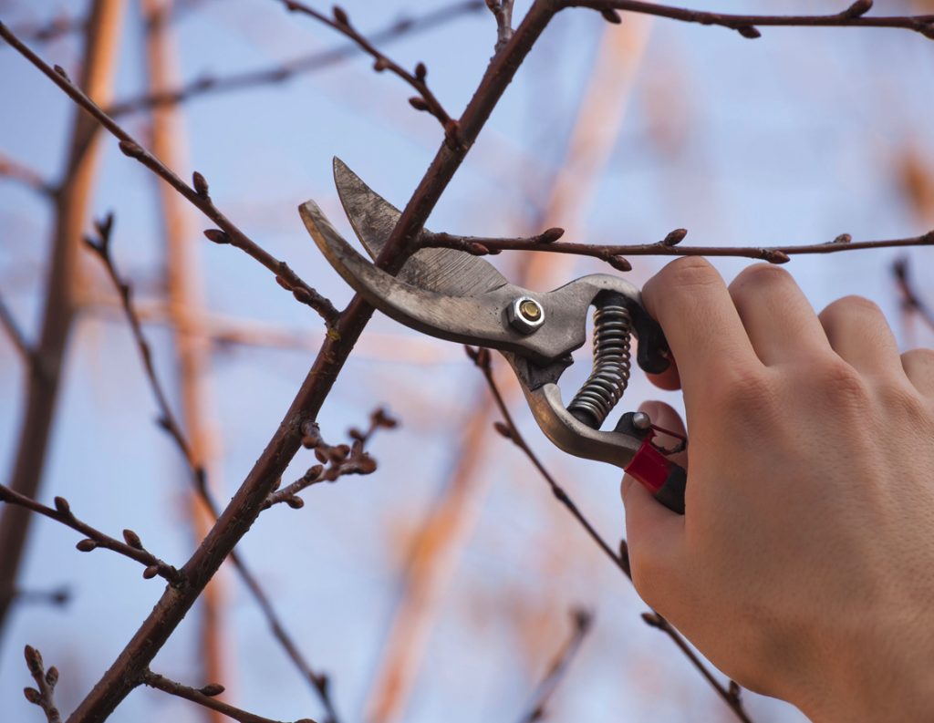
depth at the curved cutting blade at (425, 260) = 46 centimeters
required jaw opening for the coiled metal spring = 1 centimeter
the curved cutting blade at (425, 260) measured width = 2 centimeters
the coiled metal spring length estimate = 4 centimeters
